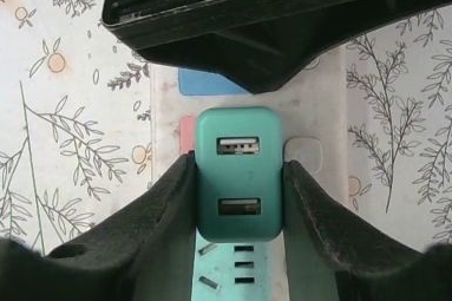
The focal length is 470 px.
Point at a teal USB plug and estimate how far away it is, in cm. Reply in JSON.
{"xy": [237, 141], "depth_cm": 13.5}
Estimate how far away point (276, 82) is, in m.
0.165
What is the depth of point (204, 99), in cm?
18.2
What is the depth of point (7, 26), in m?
0.212
